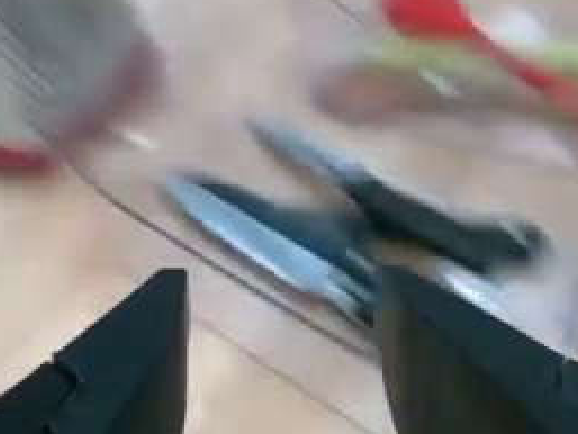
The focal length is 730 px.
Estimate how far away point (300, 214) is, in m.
0.419
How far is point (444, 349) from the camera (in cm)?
8.0
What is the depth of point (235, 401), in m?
0.352
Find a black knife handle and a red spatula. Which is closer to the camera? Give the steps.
Black knife handle: pixel (489, 246), depth ≈ 38.1 cm
Red spatula: pixel (423, 10), depth ≈ 49.7 cm
Compare the depths: 38.1 < 49.7
Answer: black knife handle
